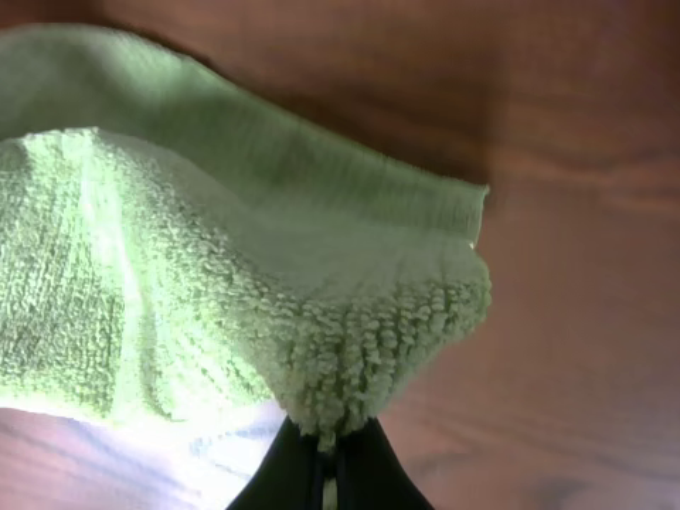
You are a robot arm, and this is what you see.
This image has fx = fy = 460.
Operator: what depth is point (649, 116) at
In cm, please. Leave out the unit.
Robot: 27.4
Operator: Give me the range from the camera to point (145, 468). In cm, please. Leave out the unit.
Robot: 31.2
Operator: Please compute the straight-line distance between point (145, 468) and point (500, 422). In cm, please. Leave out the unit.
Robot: 24.2
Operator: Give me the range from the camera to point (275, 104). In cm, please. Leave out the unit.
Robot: 27.8
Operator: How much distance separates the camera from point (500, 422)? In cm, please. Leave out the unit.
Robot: 30.0
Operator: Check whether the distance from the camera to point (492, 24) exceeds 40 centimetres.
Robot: No
